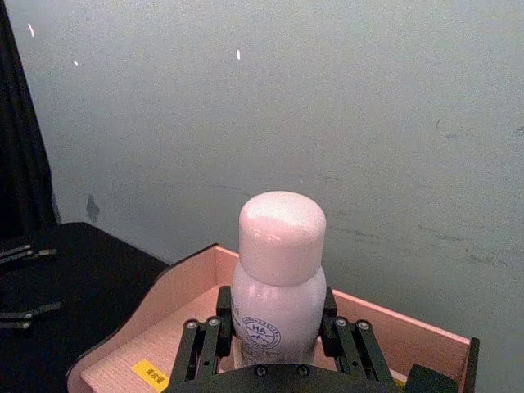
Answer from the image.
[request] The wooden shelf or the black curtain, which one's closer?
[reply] wooden shelf
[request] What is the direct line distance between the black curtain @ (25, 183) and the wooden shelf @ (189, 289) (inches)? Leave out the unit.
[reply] 28.9
